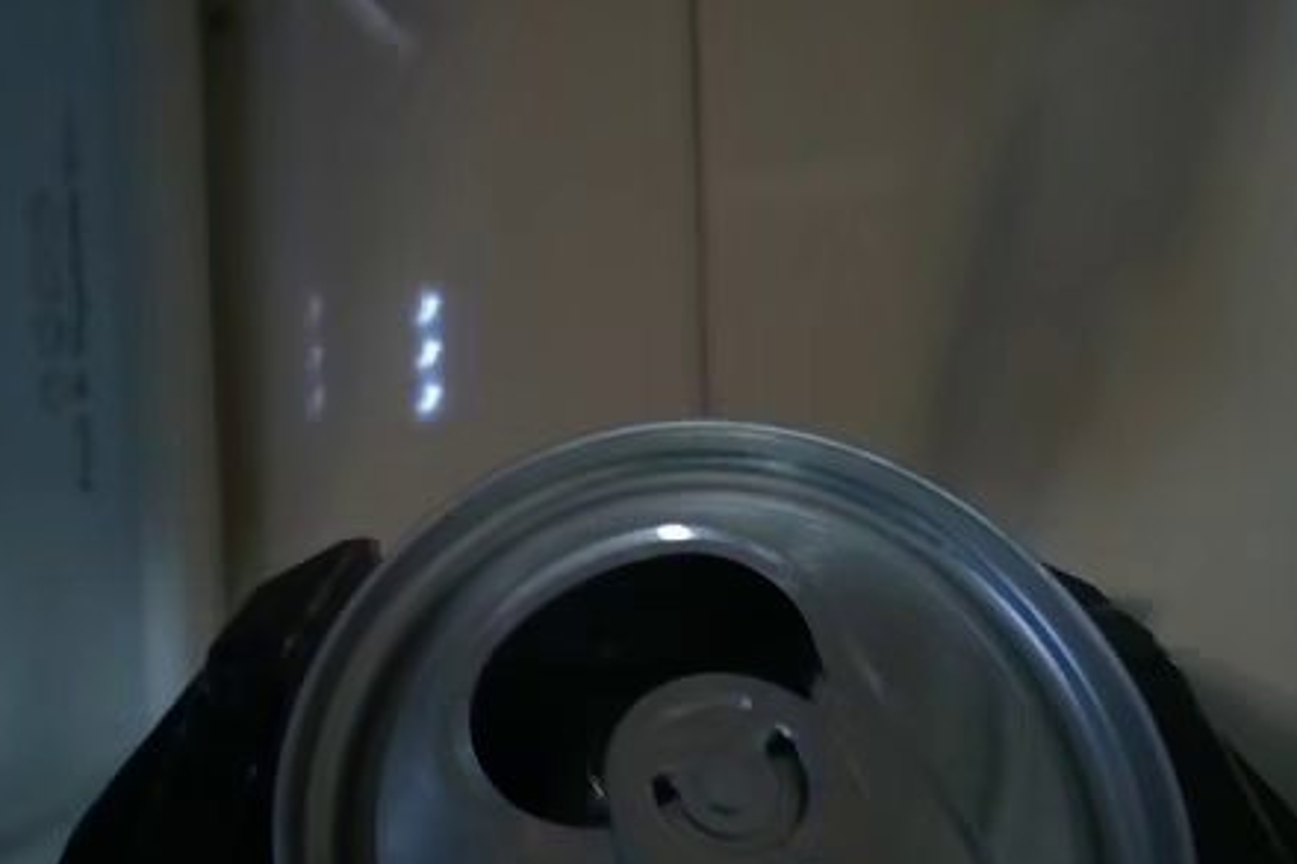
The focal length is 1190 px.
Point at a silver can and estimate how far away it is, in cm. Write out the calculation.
Location: (735, 830)
Edges: (278, 800), (1180, 800)
Size in pixels = 1180 − 278 = 902 px
True size ≈ 5.2 cm
Depth = focal length × true size ÷ size in pixels = 1190 × 5.2 ÷ 902 = 6.9 cm
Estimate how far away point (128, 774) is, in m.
0.070
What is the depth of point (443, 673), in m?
0.074
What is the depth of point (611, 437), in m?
0.084
